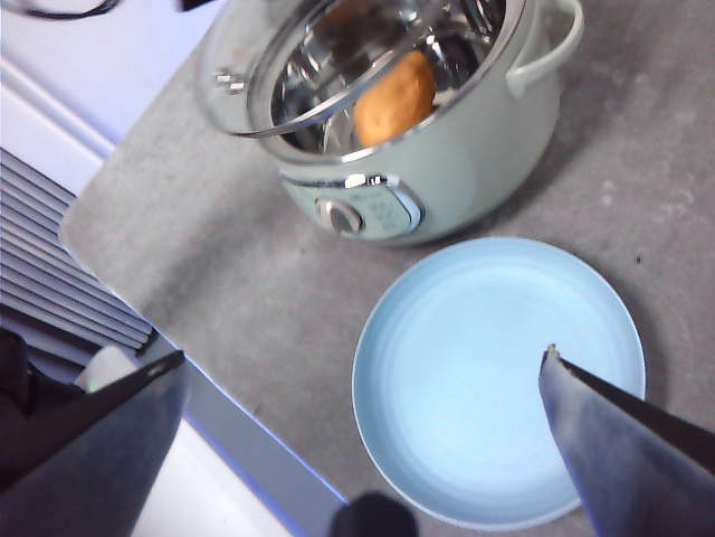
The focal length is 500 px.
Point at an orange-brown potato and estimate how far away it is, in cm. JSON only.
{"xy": [392, 100], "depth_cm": 40.0}
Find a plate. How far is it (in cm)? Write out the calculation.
Position in the image: (498, 379)
Endpoints: (416, 507), (569, 253)
Size in pixels = sqrt((569 - 416)^2 + (507 - 253)^2) = 297 px
Real size ≈ 20.2 cm
Depth = focal length * real size / size in pixels = 500 * 20.2 / 297 = 34.0 cm
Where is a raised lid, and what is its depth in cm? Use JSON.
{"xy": [335, 67], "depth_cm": 44.2}
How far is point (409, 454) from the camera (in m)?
0.36
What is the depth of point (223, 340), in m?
0.51
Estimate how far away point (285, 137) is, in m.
0.41
